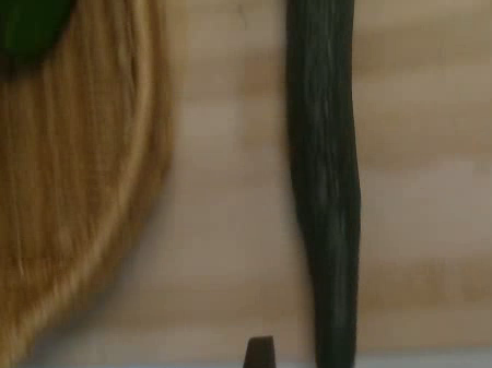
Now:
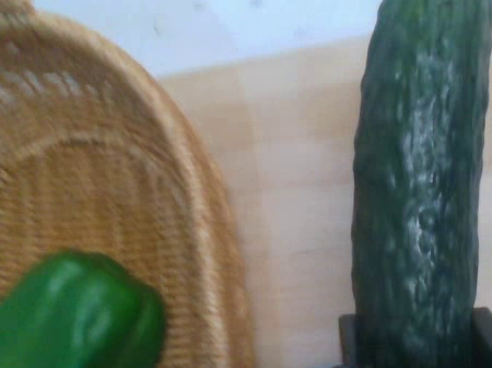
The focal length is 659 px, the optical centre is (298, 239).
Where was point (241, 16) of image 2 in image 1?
out of view
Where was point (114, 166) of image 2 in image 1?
out of view
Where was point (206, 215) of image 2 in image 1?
out of view
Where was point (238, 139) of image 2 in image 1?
out of view
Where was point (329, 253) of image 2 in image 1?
out of view
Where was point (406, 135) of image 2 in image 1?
out of view
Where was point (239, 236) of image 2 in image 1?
out of view
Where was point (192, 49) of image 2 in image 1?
out of view
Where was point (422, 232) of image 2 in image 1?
out of view
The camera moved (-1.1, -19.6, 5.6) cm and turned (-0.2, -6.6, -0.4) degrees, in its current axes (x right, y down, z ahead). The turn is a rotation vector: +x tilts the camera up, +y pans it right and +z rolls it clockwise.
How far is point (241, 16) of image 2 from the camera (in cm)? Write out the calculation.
Match in image 1: out of view, so can't triangulate
Depth by eye ≈ 35.3 cm
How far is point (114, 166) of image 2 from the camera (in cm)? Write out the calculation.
Match in image 1: out of view, so can't triangulate
Depth by eye ≈ 36.7 cm
